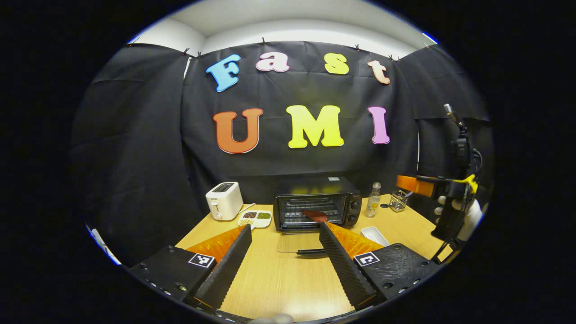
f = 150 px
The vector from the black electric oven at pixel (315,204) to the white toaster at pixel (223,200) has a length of 428 millimeters.
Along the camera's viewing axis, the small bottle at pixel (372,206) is 535 millimeters out.
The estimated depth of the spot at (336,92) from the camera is 760 millimeters.
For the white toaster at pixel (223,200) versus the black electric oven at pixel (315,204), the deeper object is the black electric oven.
